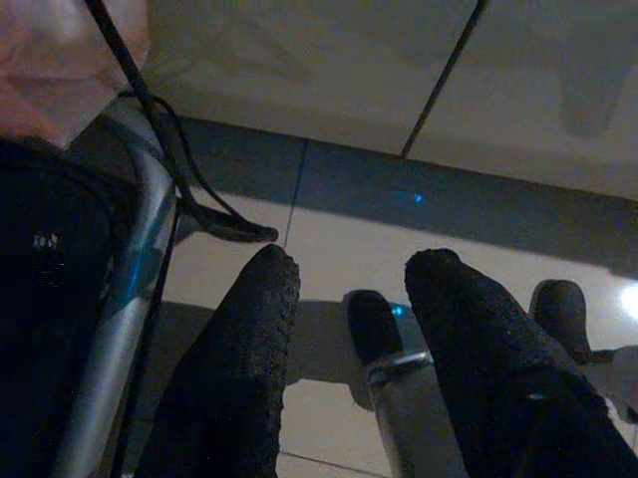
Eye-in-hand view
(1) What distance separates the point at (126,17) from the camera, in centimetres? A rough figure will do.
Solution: That's 20 cm.
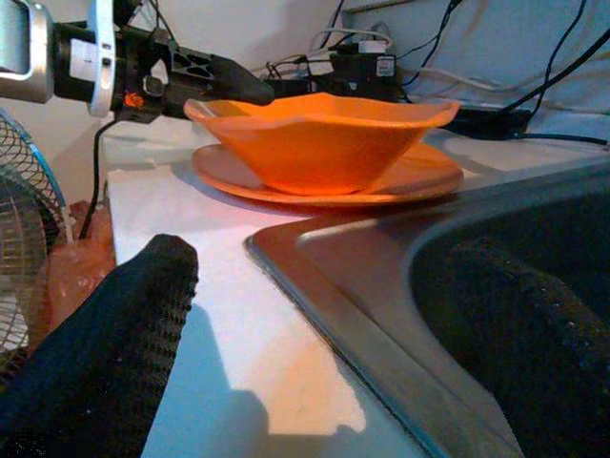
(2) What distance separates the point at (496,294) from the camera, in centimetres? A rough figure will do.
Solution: That's 8 cm.
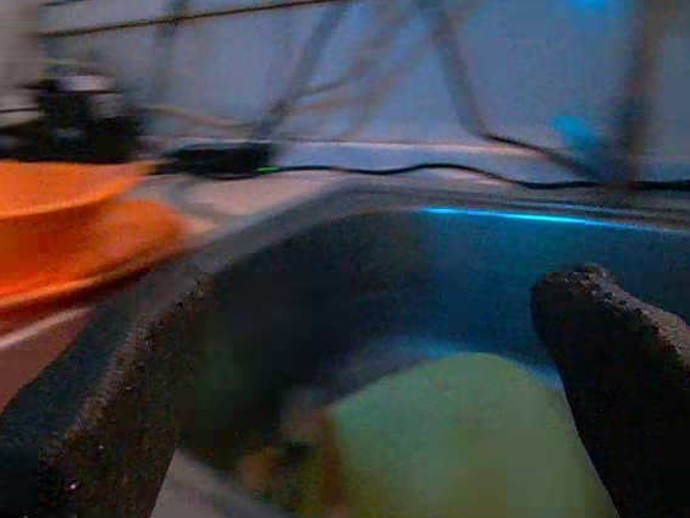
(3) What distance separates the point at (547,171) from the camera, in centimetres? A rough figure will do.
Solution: That's 48 cm.
